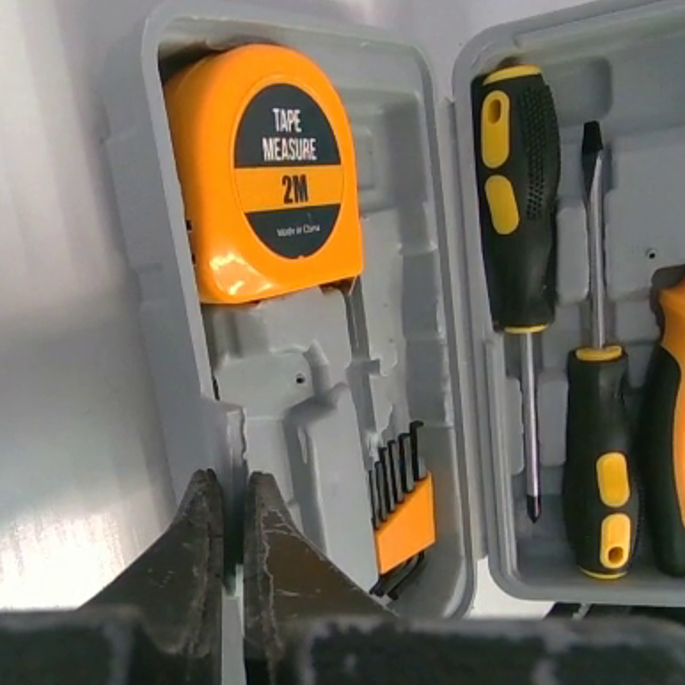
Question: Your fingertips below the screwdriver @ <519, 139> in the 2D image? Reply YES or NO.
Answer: YES

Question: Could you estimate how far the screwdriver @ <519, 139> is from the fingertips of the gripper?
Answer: 15.8 cm

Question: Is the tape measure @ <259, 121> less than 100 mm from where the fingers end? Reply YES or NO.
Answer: YES

